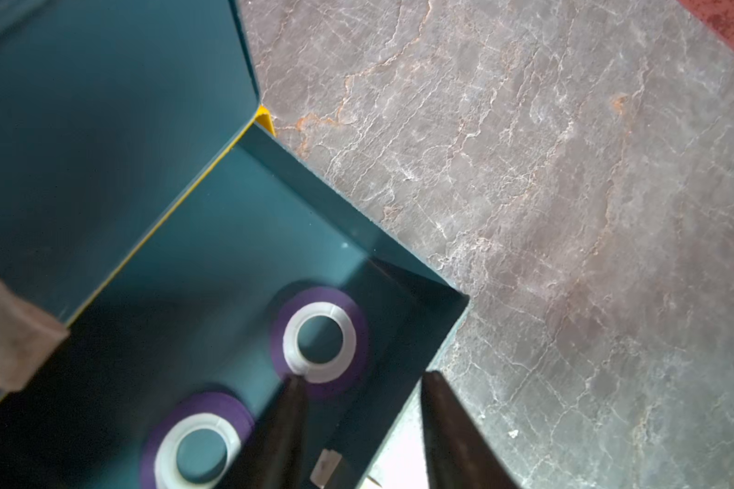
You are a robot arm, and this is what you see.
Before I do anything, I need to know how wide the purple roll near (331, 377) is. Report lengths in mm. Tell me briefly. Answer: The span of the purple roll near (331, 377) from edge to edge is 56 mm.
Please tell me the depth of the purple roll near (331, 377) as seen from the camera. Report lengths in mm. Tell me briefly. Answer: The purple roll near (331, 377) appears at a camera distance of 176 mm.
